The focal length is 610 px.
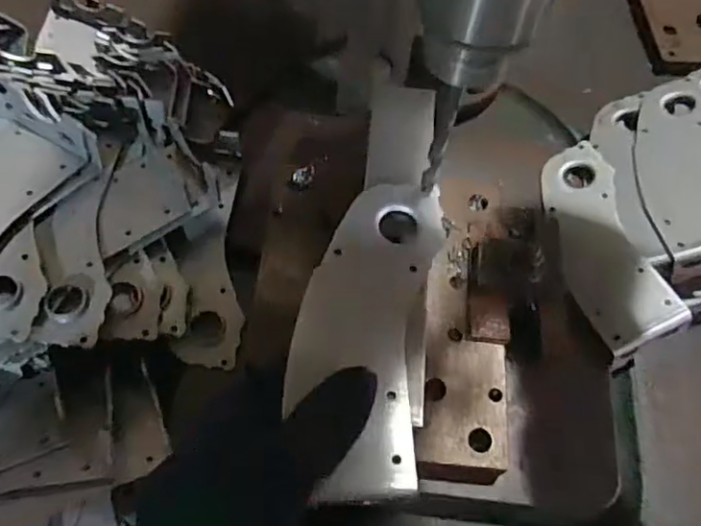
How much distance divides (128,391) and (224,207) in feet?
0.494

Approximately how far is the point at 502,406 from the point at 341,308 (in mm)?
149

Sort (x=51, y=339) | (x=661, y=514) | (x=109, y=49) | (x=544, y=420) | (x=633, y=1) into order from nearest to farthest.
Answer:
1. (x=51, y=339)
2. (x=544, y=420)
3. (x=661, y=514)
4. (x=109, y=49)
5. (x=633, y=1)

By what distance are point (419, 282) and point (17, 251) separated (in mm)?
262

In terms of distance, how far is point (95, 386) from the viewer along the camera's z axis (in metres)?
0.402

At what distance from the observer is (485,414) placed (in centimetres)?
39.2

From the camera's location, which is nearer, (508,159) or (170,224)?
(170,224)

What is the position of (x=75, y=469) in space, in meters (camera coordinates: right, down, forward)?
(-0.179, 0.134, 0.394)

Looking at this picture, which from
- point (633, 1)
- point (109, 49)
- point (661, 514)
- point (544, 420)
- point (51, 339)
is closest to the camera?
point (51, 339)

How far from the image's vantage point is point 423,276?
1.071ft

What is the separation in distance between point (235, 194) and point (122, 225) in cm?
9.0

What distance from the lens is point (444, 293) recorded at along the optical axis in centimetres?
43.2

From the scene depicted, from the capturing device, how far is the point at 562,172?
1.659 ft

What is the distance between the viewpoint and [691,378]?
492 millimetres

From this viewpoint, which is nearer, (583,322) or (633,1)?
(583,322)

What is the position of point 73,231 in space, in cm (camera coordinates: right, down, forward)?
(-18.8, -2.1, 41.2)

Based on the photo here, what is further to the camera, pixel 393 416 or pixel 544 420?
pixel 544 420

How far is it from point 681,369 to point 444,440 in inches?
9.74

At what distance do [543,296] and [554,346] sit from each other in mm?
36

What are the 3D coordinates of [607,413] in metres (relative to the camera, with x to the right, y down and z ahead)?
(0.177, 0.103, 0.417)

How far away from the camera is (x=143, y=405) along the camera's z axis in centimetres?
40.4

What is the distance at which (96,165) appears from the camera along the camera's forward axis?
42.8 centimetres

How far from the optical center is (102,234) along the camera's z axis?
415 millimetres
